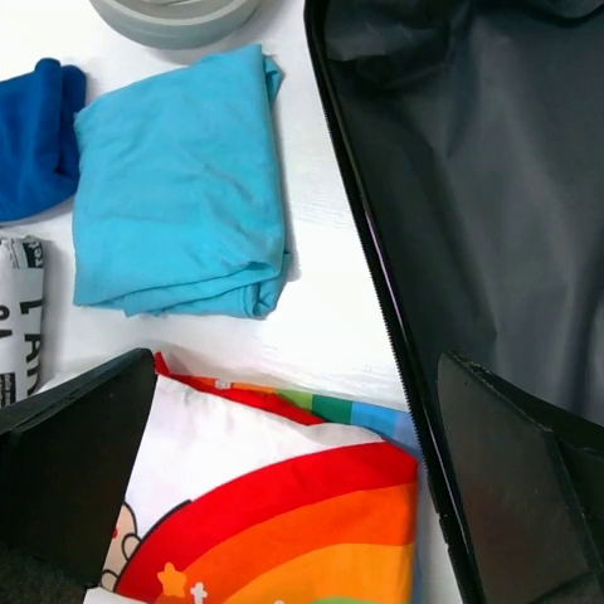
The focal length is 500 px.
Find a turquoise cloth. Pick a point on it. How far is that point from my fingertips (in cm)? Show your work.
Where the fingertips would meet: at (293, 361), depth ≈ 14.9 cm
Turquoise cloth: at (180, 217), depth ≈ 43.4 cm
Forward = object depth − fingertip depth = 43.4 − 14.9 = 28.5 cm
Right of the fingertips ≈ -11.1 cm
Down from the fingertips ≈ -9.1 cm
Distance = √(forward² + right² + down²) = √(28.5² + (-11.1)² + (-9.1)²) = 31.9 cm
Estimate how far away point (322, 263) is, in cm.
40.4
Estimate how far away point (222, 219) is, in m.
0.416
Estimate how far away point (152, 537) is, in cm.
37.8
